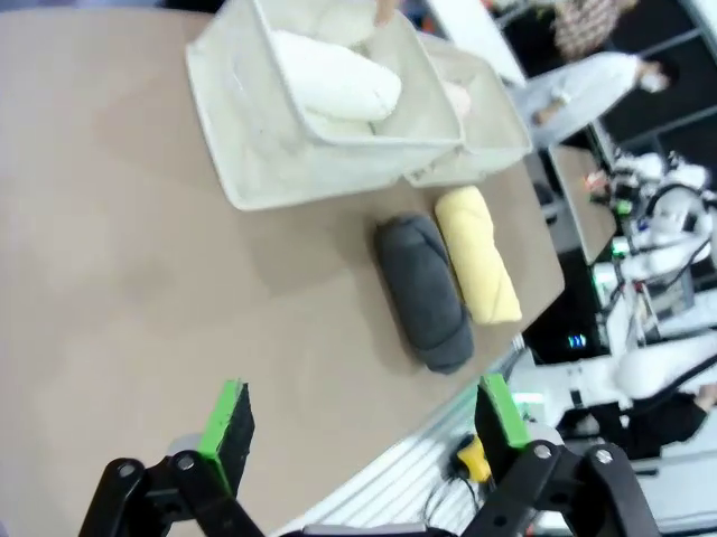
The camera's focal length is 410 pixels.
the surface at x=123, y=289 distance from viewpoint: 299 mm.
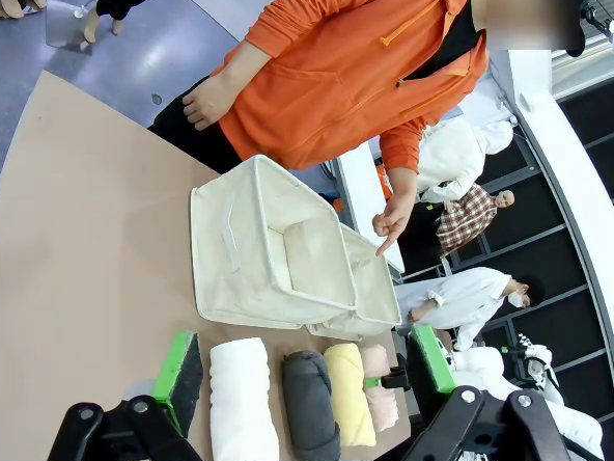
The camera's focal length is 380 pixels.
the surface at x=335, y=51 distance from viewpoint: 578 mm.
